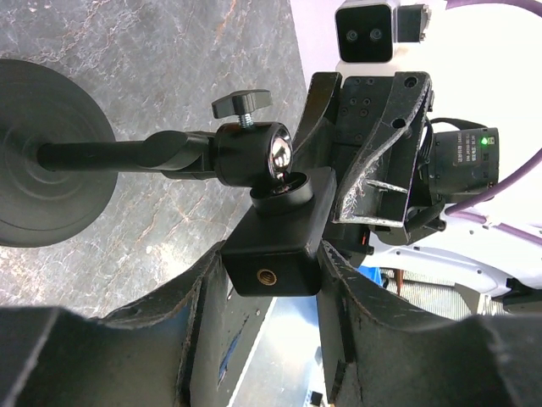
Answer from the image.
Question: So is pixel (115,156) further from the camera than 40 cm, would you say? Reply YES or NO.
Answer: NO.

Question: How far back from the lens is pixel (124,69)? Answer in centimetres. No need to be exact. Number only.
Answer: 27

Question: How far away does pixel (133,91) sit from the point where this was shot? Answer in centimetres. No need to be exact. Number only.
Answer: 28

